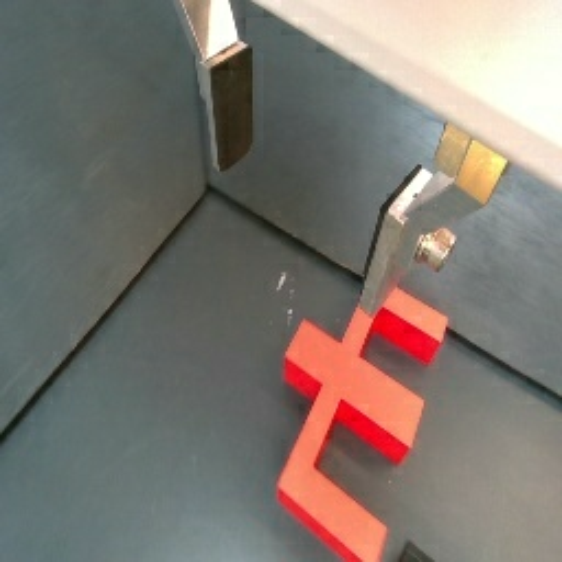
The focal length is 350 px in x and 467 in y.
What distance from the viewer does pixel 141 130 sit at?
338 mm

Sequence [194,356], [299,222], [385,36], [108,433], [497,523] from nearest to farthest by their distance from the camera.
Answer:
[385,36]
[497,523]
[108,433]
[194,356]
[299,222]

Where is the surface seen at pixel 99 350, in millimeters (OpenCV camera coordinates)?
(-153, 44, 300)

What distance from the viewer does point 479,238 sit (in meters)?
0.288

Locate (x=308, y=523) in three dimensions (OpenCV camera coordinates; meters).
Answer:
(0.023, 0.120, 0.227)

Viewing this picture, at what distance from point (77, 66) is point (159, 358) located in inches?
8.10

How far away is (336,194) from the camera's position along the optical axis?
1.092ft

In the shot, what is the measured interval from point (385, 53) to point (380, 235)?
5.7 cm

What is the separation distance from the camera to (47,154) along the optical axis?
0.282 metres

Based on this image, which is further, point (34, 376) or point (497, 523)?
point (34, 376)

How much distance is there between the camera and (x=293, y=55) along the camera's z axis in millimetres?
346

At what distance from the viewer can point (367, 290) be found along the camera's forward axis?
136 mm

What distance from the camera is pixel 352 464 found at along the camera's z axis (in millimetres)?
255

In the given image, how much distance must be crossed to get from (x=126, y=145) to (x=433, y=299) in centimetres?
30.4

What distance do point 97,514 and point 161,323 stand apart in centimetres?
12.1

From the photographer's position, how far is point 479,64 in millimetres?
60

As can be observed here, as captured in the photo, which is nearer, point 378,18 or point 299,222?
point 378,18

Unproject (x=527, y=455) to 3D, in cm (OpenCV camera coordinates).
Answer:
(19.1, 9.8, 25.7)

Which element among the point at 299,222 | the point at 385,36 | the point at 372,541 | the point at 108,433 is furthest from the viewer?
the point at 299,222

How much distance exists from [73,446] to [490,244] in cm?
35.6

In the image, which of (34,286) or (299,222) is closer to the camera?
(34,286)

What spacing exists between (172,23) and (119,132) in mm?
116

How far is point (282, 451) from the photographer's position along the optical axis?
0.852 ft
